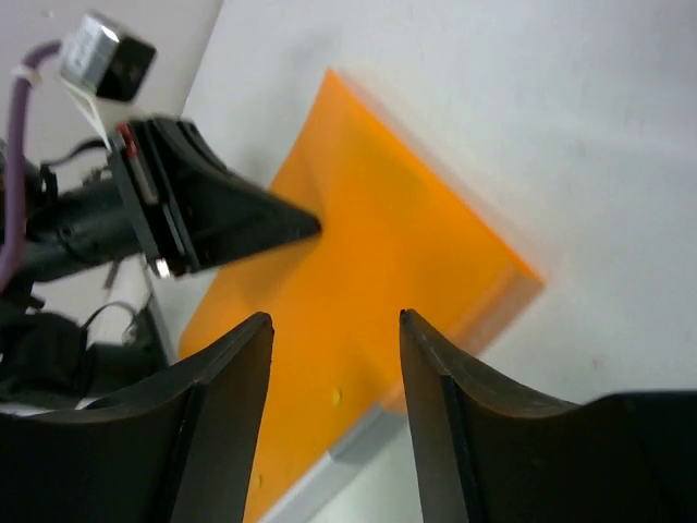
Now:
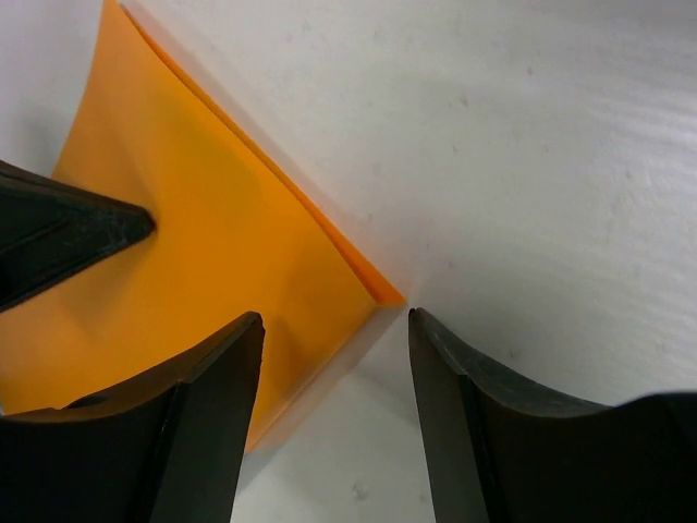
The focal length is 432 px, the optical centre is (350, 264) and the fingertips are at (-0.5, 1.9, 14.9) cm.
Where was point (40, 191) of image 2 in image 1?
[253, 191]
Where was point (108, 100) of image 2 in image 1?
[313, 144]
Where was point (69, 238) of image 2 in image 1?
[263, 227]
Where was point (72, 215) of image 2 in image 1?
[268, 210]
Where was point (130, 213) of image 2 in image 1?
[305, 216]
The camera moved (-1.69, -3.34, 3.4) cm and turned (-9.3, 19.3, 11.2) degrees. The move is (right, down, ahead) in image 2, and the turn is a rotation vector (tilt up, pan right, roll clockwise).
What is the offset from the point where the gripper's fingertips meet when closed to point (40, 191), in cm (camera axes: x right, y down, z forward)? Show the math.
Same point in image 1: (253, 191)
Lens distortion: small
With the camera's turn undone = (253, 191) rotated by (9.3, -19.3, -11.2) degrees = (49, 139)
Parallax in y = 139 - 191 = -52 px
Pixels from centre = 139 - 264 = -125 px
Depth = (focal length · move down - pixels from centre · move ahead) / parallax = (432 · (-3.34) - (-125) · 3.4) / (-52) = (-1442.88 - (-425)) / (-52) = -1017.88 / (-52) = 19.6 cm
Right of the camera ≈ -14.3 cm
Down from the camera ≈ -3.4 cm
From the fingertips = (right, down, depth) - fingertips = (-14.3, -3.4, 19.6) - (-0.5, 1.9, 14.9) = (-13.8, -5.3, 4.7) cm
Is that point where the fingertips would close? no
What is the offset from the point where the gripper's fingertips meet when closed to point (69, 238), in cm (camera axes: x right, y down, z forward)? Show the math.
Same point in image 1: (263, 227)
Lens distortion: small
With the camera's turn undone = (263, 227) rotated by (9.3, -19.3, -11.2) degrees = (75, 181)
Parallax in y = 181 - 238 = -57 px
Pixels from centre = 181 - 264 = -83 px
Depth = (focal length · move down - pixels from centre · move ahead) / parallax = (432 · (-3.34) - (-83) · 3.4) / (-57) = (-1442.88 - (-282.2)) / (-57) = -1160.68 / (-57) = 20.4 cm
Right of the camera ≈ -13.5 cm
Down from the camera ≈ -1.3 cm
From the fingertips = (right, down, depth) - fingertips = (-13.5, -1.3, 20.4) - (-0.5, 1.9, 14.9) = (-13.0, -3.2, 5.5) cm
Is that point where the fingertips would close? no
